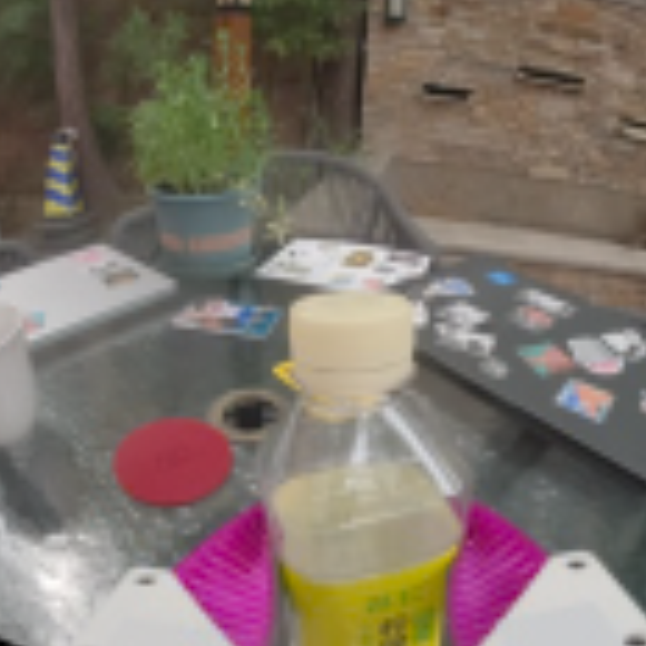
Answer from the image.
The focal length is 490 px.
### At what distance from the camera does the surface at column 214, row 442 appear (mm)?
351 millimetres

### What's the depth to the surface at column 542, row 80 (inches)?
109.1 inches

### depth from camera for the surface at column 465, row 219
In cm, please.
332.1 centimetres

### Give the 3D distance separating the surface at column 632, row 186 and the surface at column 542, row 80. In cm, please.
104.2 centimetres

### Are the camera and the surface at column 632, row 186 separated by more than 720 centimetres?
nope

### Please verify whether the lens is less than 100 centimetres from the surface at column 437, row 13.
nope

